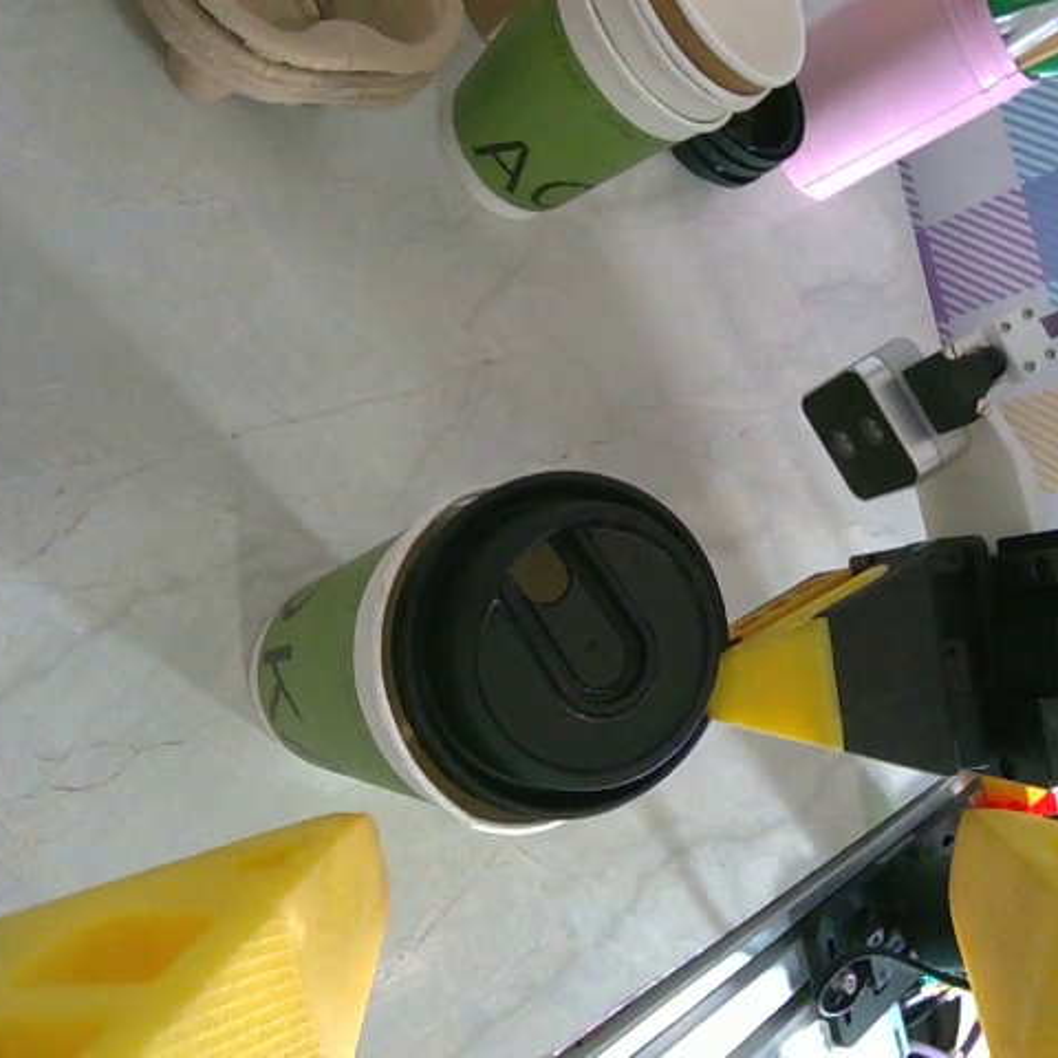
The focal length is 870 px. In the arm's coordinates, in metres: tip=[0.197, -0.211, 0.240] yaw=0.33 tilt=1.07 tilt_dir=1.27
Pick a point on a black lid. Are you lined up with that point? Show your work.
Black lid: at (556, 644)
Going straight down, the gripper lands at: (73, 848)
Offset right in the image: about 0.058 m
Offset up in the image: about 0.047 m
Image right, in the arm's axes = (cos(yaw), sin(yaw)) = (cos(0.33), sin(0.33)) = (0.946, 0.324)
Image up, in the arm's axes = (-sin(yaw), cos(yaw)) = (-0.324, 0.946)
Move = offset right * image right + offset up * image up = 0.058 * (0.946, 0.324) + 0.047 * (-0.324, 0.946) = (0.040, 0.063) m
New position = tip + move = (0.197, -0.211) + (0.040, 0.063) = (0.237, -0.148) m
Length of the move = sqrt(0.040^2 + 0.063^2) = 0.075 m
Lined up (within 0.02 m)? 0.075 >= 0.02, so no
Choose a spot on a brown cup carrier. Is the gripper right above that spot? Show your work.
Brown cup carrier: at (342, 54)
Going straight down, the gripper lands at: (73, 848)
Offset right in the image: about 0.011 m
Offset up in the image: about 0.239 m
Image right, in the arm's axes = (cos(yaw), sin(yaw)) = (cos(0.33), sin(0.33)) = (0.946, 0.324)
Image up, in the arm's axes = (-sin(yaw), cos(yaw)) = (-0.324, 0.946)
Move = offset right * image right + offset up * image up = 0.011 * (0.946, 0.324) + 0.239 * (-0.324, 0.946) = (-0.067, 0.230) m
New position = tip + move = (0.197, -0.211) + (-0.067, 0.230) = (0.130, 0.019) m
Length of the move = sqrt((-0.067)^2 + 0.230^2) = 0.240 m
Lined up (within 0.02 m)? 0.240 >= 0.02, so no
